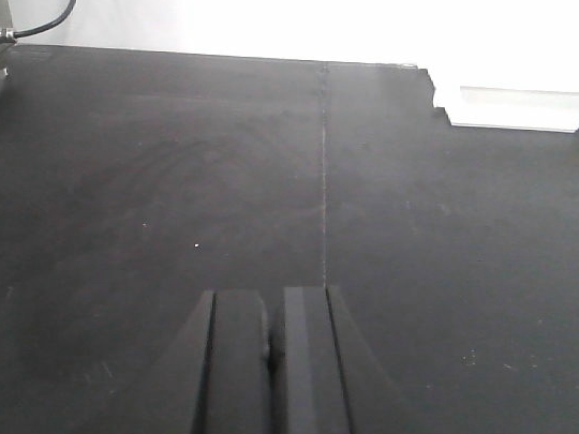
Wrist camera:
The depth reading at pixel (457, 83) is 533mm.
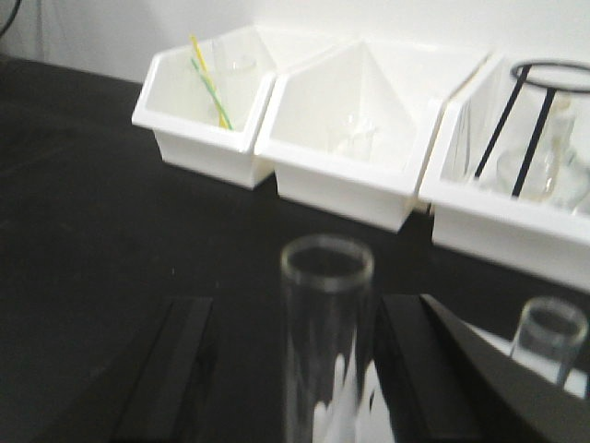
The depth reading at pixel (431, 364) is 89mm.
